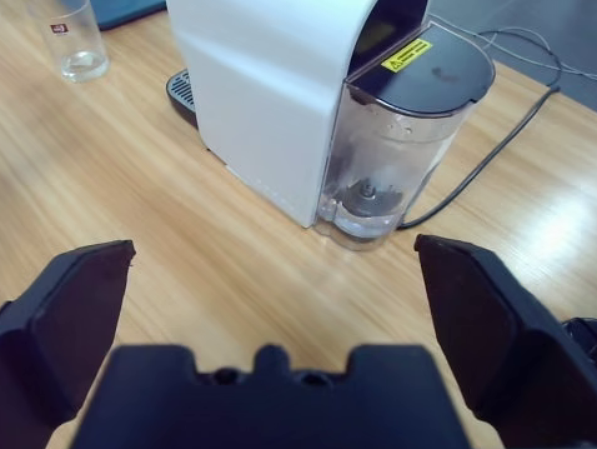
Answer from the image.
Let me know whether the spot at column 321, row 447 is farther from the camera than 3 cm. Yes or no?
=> yes
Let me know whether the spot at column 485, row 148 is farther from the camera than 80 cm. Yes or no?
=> no
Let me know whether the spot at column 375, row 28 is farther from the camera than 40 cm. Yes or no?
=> no
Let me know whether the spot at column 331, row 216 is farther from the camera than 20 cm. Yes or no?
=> yes
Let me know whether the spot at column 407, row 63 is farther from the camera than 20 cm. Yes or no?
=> yes
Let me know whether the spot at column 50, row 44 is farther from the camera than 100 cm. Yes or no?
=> no
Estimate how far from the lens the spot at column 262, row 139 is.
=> 34.3 cm
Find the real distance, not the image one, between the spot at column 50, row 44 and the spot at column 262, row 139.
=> 32.7 cm
